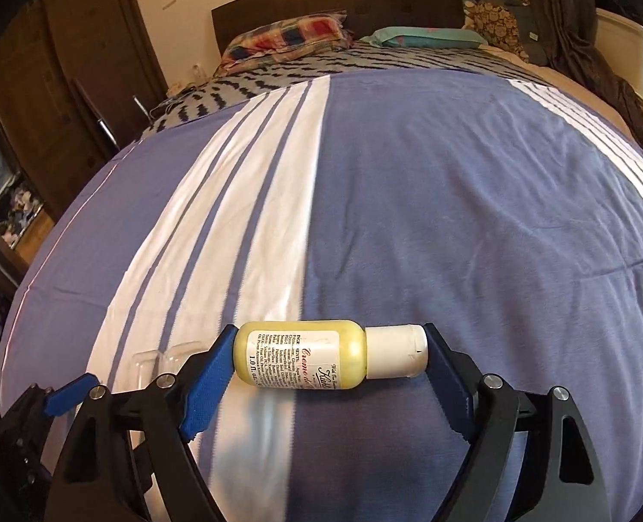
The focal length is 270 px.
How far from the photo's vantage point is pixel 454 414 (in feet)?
0.225

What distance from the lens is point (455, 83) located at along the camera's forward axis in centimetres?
39.0

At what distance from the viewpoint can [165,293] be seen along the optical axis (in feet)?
0.617

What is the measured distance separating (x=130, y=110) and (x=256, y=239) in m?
1.732

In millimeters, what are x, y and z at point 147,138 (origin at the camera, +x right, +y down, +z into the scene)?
(-543, -381, 628)

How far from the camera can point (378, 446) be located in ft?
0.313

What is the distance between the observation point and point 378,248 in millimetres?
167

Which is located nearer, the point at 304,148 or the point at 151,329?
the point at 151,329

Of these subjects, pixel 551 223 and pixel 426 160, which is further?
pixel 426 160

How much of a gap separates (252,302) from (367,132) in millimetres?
232

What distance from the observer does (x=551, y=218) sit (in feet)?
0.504

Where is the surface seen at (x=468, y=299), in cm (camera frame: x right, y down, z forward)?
(8.1, 2.1, 13.0)

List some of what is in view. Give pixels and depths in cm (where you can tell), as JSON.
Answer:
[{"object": "small yellow lotion bottle", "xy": [311, 356], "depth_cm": 10.1}, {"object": "wardrobe", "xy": [70, 107]}]

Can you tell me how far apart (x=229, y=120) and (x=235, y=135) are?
12.0cm

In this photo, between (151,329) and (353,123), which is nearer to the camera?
(151,329)

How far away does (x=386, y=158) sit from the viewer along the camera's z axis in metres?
0.233

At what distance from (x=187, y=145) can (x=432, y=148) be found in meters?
0.432

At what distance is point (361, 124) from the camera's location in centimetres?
29.4
